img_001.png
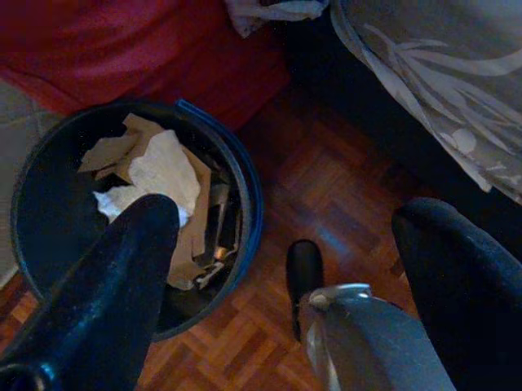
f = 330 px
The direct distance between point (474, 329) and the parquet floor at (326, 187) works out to 55 centimetres.
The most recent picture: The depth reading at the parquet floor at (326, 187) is 61 centimetres.
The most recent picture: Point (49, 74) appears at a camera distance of 25 centimetres.
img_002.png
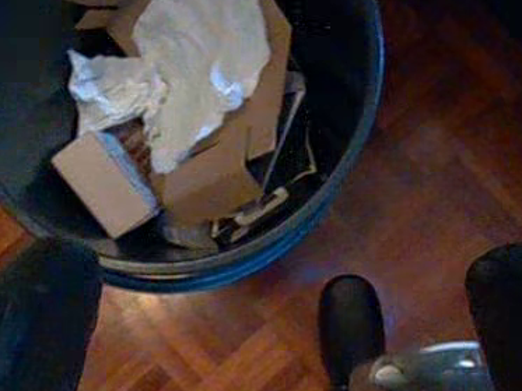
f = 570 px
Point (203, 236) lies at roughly 43 centimetres from the camera.
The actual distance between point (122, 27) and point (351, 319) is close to 34 centimetres.
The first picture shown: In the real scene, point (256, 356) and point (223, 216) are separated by 33 centimetres, point to point.
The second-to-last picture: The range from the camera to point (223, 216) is 41 centimetres.
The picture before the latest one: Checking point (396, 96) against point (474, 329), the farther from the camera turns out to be point (396, 96).
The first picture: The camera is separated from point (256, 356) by 60 centimetres.
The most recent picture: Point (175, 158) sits 42 centimetres from the camera.
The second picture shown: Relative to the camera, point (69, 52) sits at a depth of 44 centimetres.
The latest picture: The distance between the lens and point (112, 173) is 39 centimetres.
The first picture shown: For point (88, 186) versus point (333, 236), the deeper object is point (333, 236).
